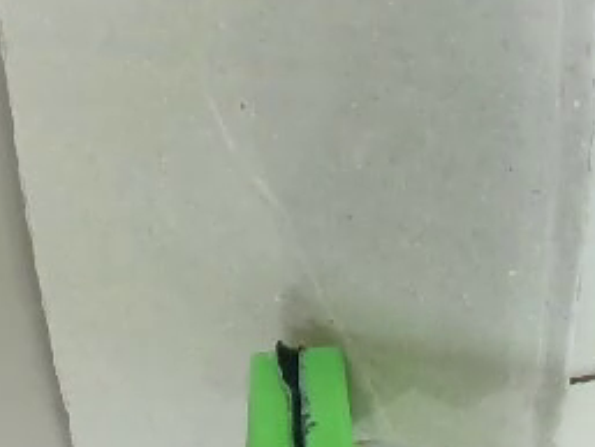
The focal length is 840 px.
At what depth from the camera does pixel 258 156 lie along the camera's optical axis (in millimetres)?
162

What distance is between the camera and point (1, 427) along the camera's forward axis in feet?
0.778

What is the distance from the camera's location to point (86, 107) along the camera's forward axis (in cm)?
18.0

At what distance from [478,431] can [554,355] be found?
0.077ft

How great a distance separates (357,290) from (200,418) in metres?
0.061

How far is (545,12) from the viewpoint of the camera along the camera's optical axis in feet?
0.422

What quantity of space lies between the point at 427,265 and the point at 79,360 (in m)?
0.108

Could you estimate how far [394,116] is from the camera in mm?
147

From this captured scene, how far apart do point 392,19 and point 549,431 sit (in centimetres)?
8.8

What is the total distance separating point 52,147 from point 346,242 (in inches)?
3.02

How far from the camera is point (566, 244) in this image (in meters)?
0.144

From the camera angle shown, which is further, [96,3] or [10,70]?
[10,70]

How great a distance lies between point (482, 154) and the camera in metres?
0.143

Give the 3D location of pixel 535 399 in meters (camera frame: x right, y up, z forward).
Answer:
(0.047, -0.035, 0.158)

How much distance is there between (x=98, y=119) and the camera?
17.9cm

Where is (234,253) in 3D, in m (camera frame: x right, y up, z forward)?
(-0.013, -0.006, 0.175)

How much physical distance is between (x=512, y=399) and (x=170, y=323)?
0.262 feet

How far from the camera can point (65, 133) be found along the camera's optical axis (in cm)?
18.7

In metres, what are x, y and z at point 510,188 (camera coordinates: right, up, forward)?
(0.037, 0.006, 0.143)

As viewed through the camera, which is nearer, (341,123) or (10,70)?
(341,123)
